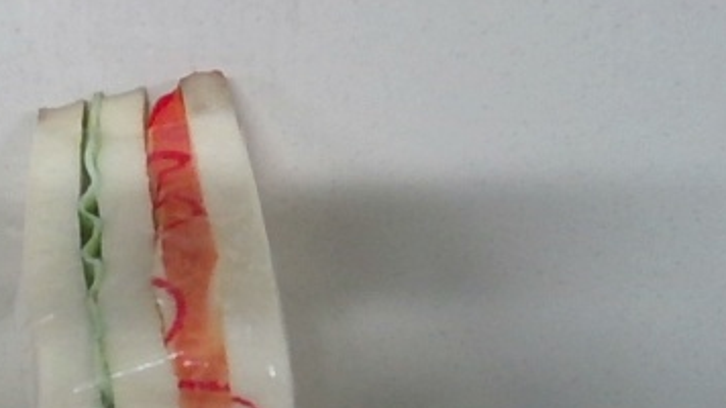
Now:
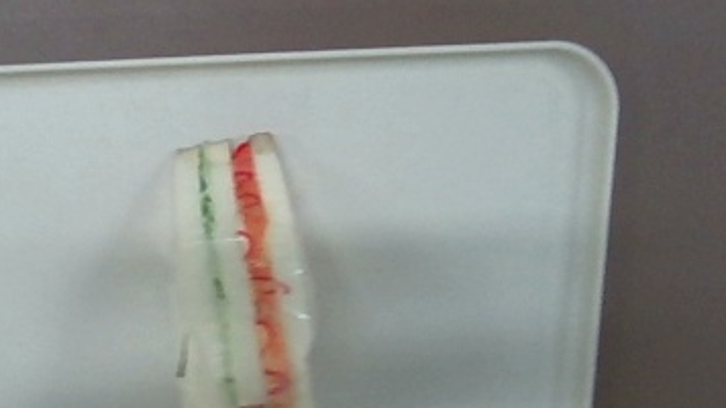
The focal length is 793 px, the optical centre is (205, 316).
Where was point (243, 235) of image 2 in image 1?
[164, 289]
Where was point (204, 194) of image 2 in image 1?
[88, 200]
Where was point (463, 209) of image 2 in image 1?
[598, 214]
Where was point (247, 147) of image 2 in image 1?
[176, 103]
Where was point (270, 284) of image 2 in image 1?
[215, 404]
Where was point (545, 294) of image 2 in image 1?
out of view
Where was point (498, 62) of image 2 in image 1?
out of view
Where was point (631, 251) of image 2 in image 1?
out of view
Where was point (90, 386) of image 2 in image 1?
out of view
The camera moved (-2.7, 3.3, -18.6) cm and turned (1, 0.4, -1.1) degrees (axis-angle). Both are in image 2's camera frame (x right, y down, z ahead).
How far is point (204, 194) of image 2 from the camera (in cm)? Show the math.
Match in image 1: (88, 200)
Lens distortion: small
Without the rotation = (88, 200) rotated by (-1, -0.4, 1.1) degrees = (85, 212)
Disparity in x = 85 - 204 = -119 px
Pixels from centre = 85 - 205 = -120 px
Depth = (focal length · move right - pixels from centre · move ahead) / disparity = (793 · (-2.7) - (-120) · (-18.6)) / (-119) = (-2141.1 - 2232) / (-119) = -4373.1 / (-119) = 36.7 cm
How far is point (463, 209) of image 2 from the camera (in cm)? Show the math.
Match in image 1: (598, 214)
Lens distortion: small
Without the rotation = (598, 214) rotated by (-1, -0.4, 1.1) degrees = (592, 236)
Disparity in x = 592 - 463 = 129 px
Pixels from centre = 592 - 205 = 387 px
Depth = (focal length · move right - pixels from centre · move ahead) / disparity = (793 · (-2.7) - 387 · (-18.6)) / 129 = (-2141.1 - (-7198.2)) / 129 = 5057.1 / 129 = 39.2 cm
